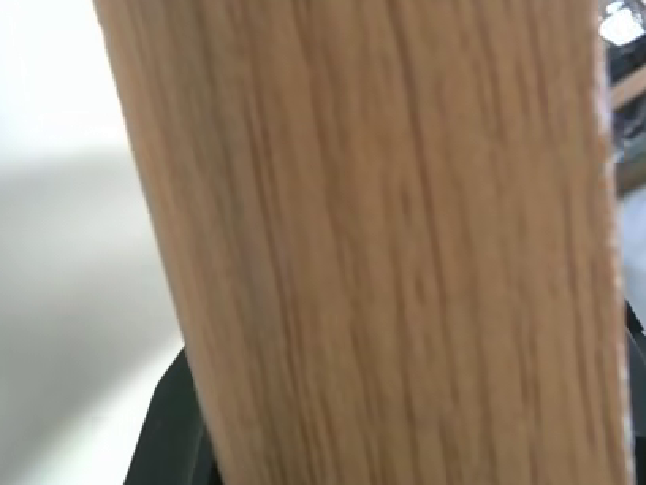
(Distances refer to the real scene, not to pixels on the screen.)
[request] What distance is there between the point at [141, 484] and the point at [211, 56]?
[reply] 4.3 centimeters
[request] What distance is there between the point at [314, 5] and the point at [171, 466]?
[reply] 4.8 centimeters
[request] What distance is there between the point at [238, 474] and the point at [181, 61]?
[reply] 3.9 centimeters
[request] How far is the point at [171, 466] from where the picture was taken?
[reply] 6.7 centimeters
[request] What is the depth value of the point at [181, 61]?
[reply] 5.6 centimeters
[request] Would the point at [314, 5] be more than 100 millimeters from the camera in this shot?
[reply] no
